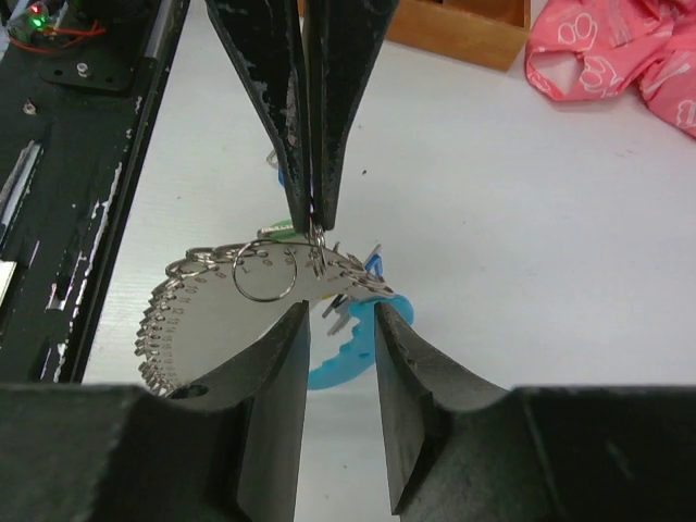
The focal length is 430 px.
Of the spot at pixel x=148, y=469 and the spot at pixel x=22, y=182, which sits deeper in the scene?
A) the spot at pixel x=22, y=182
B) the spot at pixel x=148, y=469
A) the spot at pixel x=22, y=182
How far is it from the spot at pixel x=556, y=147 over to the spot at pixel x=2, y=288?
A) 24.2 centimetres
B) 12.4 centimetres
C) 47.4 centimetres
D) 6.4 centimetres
C) 47.4 centimetres
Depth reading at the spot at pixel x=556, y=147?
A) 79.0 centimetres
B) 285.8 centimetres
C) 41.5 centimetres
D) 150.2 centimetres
C) 41.5 centimetres
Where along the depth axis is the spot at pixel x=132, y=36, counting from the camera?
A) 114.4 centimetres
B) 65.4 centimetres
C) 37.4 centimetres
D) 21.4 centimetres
C) 37.4 centimetres
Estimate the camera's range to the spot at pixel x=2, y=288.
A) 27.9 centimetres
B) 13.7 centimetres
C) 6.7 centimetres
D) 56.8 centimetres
A) 27.9 centimetres
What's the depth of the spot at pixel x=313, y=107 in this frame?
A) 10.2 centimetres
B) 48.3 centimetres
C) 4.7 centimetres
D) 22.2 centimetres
A) 10.2 centimetres
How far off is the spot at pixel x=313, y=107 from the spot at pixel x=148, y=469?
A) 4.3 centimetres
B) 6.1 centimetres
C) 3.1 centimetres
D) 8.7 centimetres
D) 8.7 centimetres
